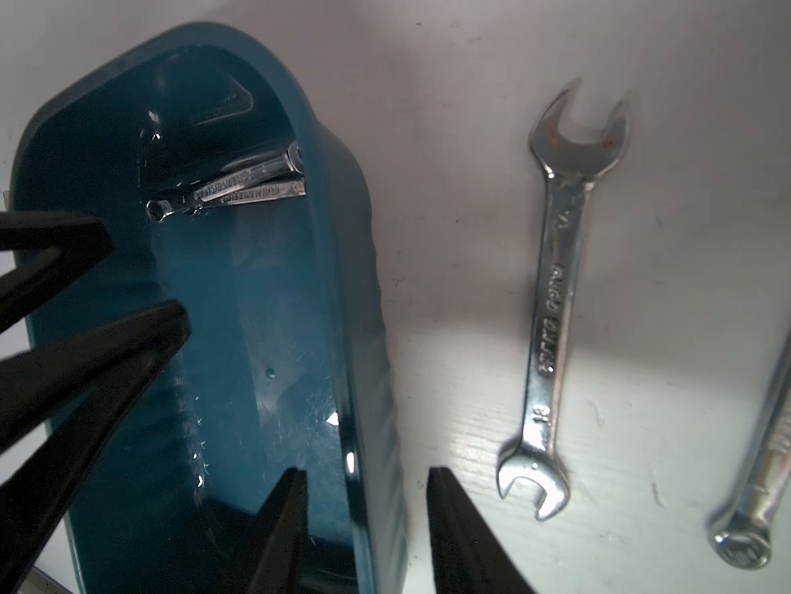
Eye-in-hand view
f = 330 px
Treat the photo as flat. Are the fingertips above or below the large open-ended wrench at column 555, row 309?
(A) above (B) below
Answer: (B)
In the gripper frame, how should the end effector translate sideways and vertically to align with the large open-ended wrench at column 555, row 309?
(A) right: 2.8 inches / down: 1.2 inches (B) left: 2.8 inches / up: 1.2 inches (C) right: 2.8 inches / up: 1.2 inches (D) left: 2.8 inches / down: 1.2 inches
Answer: (C)
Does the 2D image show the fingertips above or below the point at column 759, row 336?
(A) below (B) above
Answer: (A)
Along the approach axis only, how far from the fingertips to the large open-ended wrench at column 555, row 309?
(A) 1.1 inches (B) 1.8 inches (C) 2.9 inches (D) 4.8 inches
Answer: (B)
